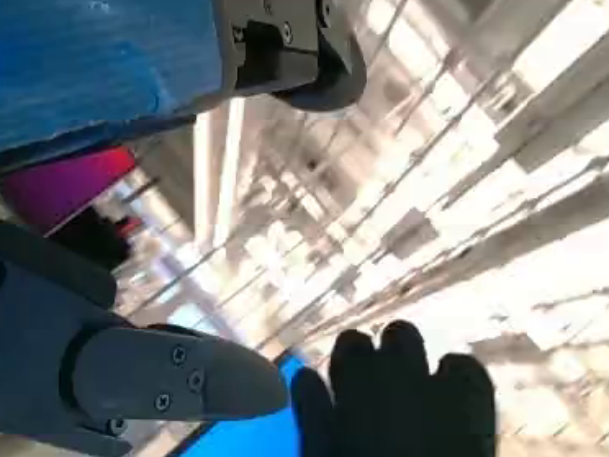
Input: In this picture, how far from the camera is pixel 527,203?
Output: Roughly 333.9cm
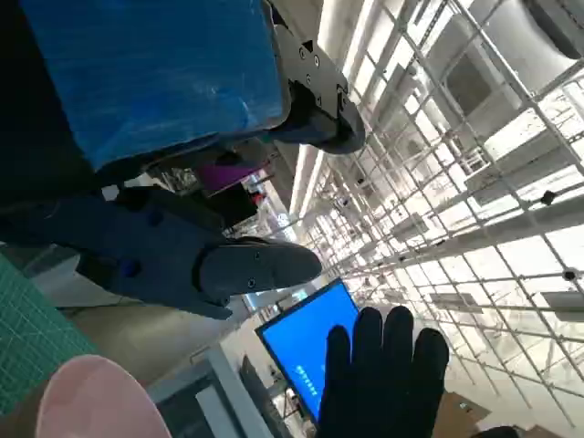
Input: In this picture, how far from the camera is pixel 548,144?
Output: Roughly 221.1cm
